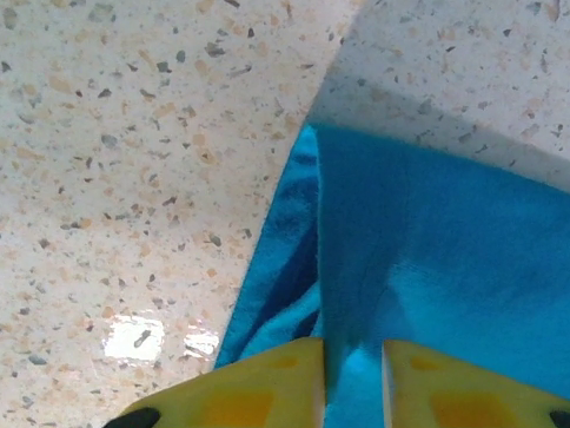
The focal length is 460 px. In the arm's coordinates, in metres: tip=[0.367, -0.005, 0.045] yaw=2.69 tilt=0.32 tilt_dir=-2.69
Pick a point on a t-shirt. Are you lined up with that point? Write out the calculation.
T-shirt: pixel (499, 268)
Spot straight below the gripper: (338, 322)
Gap right in the picture ≈ 0.049 m
Gap up in the picture ≈ 0.005 m
Picture right, in the arm's axes = (cos(yaw), sin(yaw)) = (cos(2.69), sin(2.69)) = (-0.900, 0.436)
Picture up, in the arm's axes = (-sin(yaw), cos(yaw)) = (-0.436, -0.900)
Move = gap right × picture right + gap up × picture up = 0.049 × (-0.900, 0.436) + 0.005 × (-0.436, -0.900) = (-0.046, 0.017) m
Target = tip + move = (0.367, -0.005) + (-0.046, 0.017) = (0.321, 0.012) m
Distance to move = √((-0.046)² + 0.017²) = 0.049 m
Lined up (within 0.02 m)? 0.049 ≥ 0.02, so no
